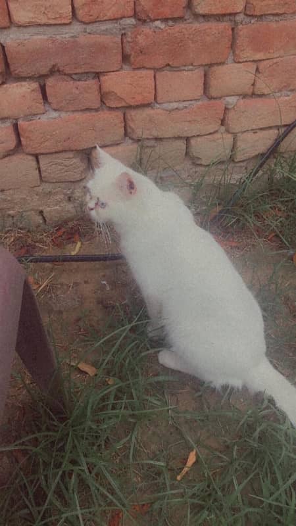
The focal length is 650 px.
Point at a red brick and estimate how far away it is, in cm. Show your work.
Location: (64, 54)
Endpoints: (8, 58), (121, 52)
Apparent size = √((121 − 8)² + (58 − 52)²) = 113 px
Actual size ≈ 21.2 cm
Distance from the camera = focal length × actual size / apparent size = 650 × 21.2 / 113 = 121.9 cm
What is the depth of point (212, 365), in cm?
104.2
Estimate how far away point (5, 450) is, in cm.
103.8
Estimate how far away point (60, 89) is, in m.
1.249
